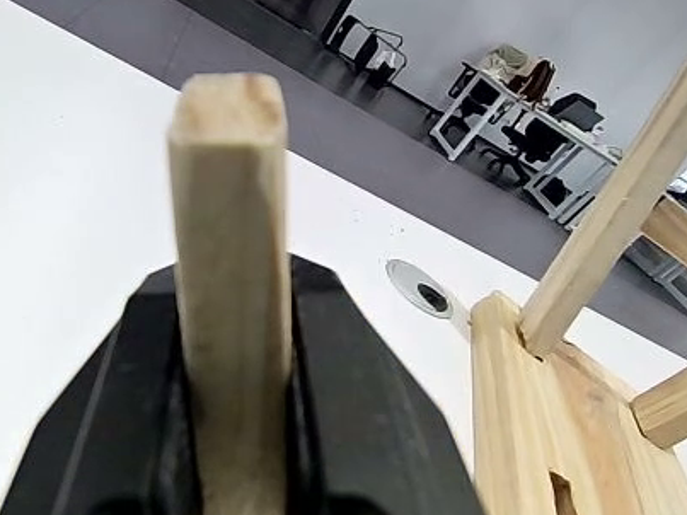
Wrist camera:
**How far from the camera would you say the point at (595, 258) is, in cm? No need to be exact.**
36

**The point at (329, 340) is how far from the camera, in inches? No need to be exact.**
3

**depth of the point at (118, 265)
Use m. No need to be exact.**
0.23

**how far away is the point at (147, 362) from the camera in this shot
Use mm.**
62

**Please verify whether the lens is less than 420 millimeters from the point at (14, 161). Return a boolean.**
True

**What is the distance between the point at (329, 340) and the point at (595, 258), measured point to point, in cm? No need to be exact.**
33

